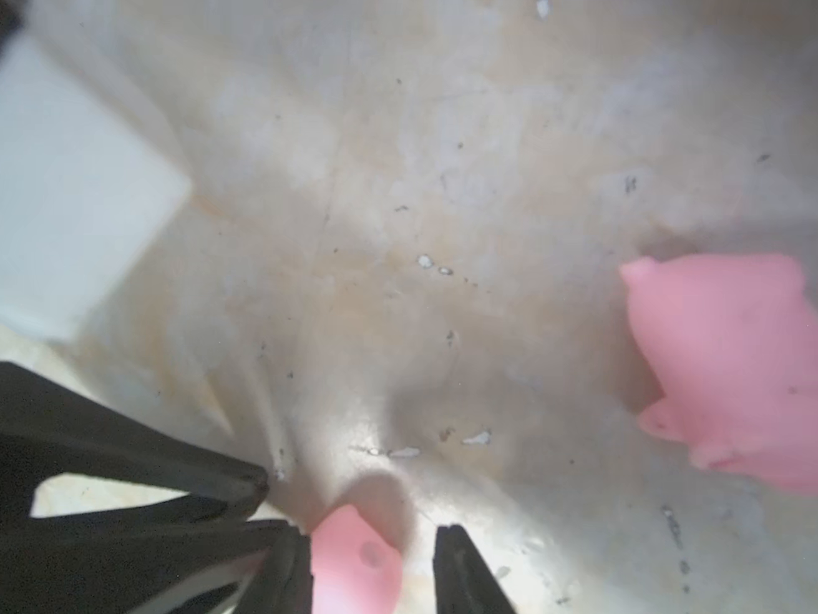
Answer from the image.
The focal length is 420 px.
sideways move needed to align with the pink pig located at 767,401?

0.07 m to the right

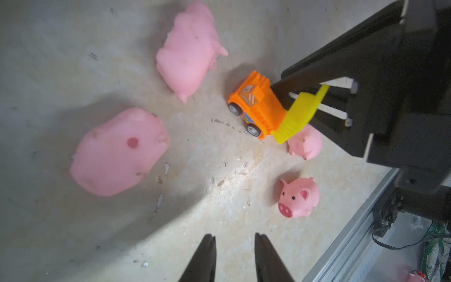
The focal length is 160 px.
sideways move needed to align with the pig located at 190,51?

0.02 m to the left

